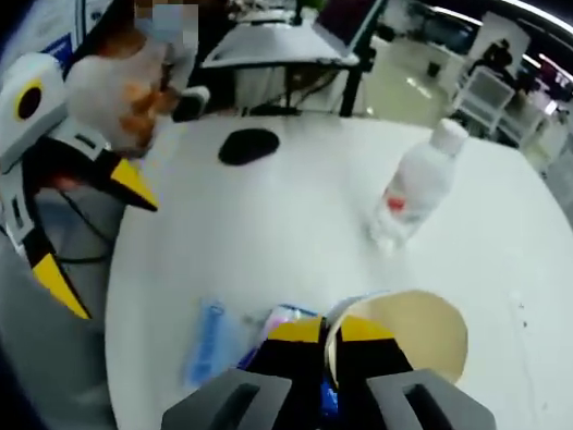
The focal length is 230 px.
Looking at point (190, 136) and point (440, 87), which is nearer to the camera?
point (190, 136)

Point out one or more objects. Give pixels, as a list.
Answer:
- water bottle (415, 191)
- paper cup (421, 333)

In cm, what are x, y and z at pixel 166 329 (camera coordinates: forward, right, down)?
(20.4, -13.5, 12.2)

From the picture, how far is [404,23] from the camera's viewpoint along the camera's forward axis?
106.74 inches

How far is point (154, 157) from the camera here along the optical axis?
0.360m

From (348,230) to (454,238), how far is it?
0.578ft

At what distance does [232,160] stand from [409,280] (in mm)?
302

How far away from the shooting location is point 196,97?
79.5 cm

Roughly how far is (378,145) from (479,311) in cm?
34.6

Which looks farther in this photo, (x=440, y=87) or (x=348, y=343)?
(x=440, y=87)

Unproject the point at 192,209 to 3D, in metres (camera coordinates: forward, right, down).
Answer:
(0.297, -0.129, -0.007)

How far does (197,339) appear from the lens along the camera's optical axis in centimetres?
18.1

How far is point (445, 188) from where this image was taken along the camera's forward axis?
17.8cm

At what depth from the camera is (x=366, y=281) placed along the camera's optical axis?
0.810ft

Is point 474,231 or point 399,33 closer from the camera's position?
point 474,231

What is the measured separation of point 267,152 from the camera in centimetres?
36.1

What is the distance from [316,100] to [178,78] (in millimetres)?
1414

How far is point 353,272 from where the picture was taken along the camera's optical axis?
0.254 meters
